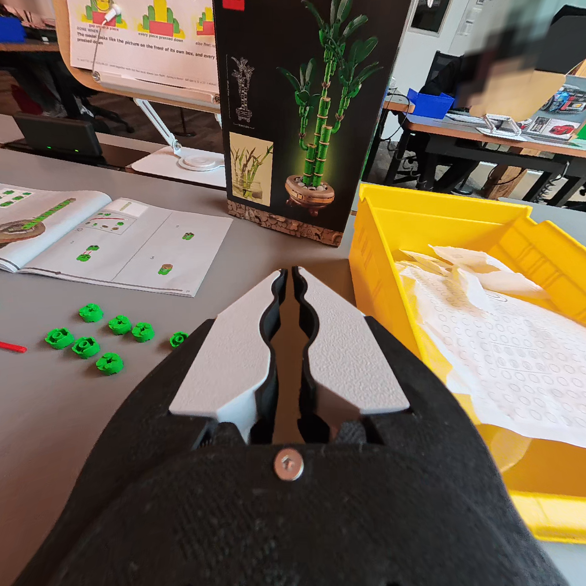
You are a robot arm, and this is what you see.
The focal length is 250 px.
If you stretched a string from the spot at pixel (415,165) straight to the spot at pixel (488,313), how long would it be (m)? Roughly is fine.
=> 2.5 meters
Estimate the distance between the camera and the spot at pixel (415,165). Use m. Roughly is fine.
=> 2.2 meters
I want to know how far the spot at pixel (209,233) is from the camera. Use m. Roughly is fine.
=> 0.4 meters
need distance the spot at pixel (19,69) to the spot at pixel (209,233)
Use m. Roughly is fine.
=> 2.5 meters
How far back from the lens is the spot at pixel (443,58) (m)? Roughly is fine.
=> 2.0 meters
